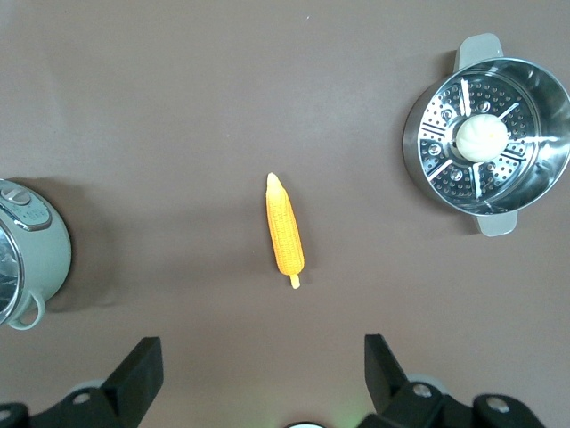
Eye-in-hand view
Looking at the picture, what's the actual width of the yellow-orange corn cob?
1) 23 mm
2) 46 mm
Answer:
2
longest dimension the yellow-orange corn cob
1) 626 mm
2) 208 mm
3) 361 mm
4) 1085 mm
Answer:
2
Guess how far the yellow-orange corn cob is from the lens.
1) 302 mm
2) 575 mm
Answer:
2
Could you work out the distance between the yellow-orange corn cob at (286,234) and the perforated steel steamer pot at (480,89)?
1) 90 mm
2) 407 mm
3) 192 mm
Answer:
2
